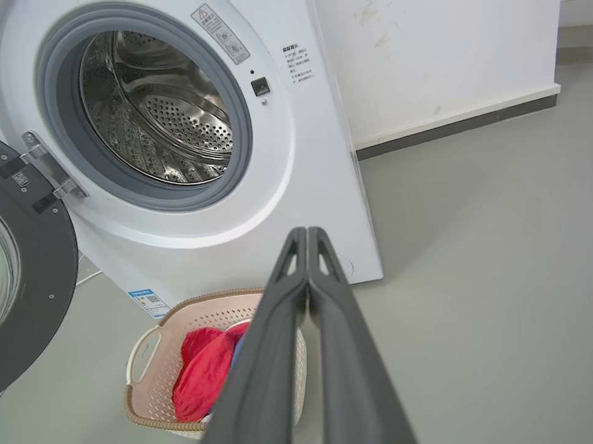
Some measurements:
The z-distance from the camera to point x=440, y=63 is 91.3 centimetres.
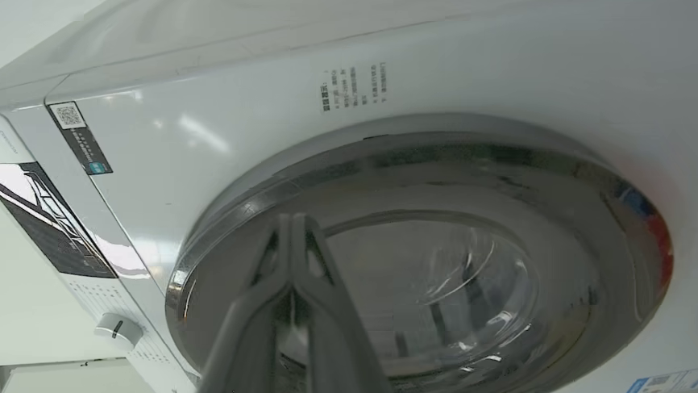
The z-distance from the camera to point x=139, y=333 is 45.8 centimetres.
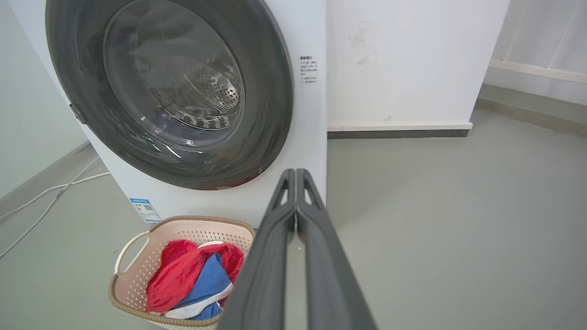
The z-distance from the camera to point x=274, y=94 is 39.4 centimetres.
